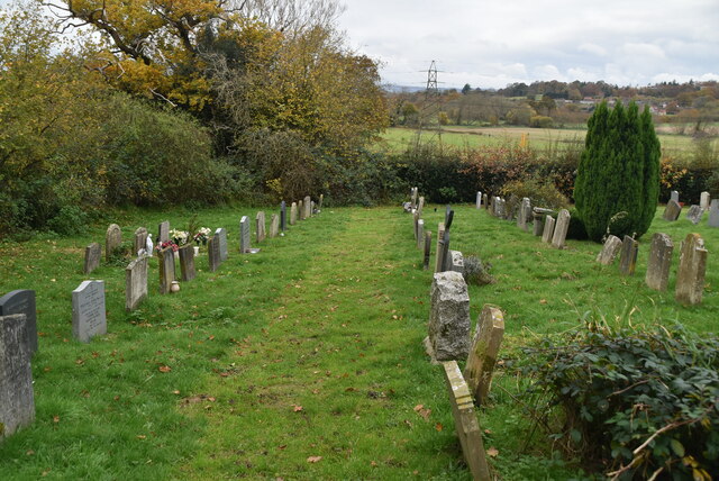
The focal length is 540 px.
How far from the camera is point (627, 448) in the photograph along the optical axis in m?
3.42

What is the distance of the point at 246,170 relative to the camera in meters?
25.8

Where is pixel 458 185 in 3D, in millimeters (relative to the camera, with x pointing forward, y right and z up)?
(30766, 5624, 3082)

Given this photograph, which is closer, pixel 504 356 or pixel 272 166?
pixel 504 356

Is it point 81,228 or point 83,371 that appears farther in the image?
point 81,228

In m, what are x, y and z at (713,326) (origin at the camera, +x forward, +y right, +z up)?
(8.15, 5.31, -1.29)

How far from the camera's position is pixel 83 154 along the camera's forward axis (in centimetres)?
1733

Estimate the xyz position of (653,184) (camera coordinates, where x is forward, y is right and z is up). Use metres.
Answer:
(15.08, 8.14, 1.54)

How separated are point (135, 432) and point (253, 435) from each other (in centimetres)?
111

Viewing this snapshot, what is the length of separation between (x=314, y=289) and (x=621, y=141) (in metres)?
9.92

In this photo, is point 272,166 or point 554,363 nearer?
point 554,363

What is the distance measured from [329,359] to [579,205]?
11.3 m

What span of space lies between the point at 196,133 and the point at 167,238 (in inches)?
363

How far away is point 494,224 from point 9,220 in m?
15.1

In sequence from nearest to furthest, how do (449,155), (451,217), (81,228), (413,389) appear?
1. (413,389)
2. (451,217)
3. (81,228)
4. (449,155)

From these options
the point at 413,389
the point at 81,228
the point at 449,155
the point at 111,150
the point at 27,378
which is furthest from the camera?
the point at 449,155

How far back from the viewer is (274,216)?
17.5 meters

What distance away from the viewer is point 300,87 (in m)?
26.1

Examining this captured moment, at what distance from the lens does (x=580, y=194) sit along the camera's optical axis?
16.0m

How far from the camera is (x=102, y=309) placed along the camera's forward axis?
320 inches

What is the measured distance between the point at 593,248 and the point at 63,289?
12741 millimetres

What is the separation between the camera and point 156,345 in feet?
24.8

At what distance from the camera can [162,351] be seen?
7.37m
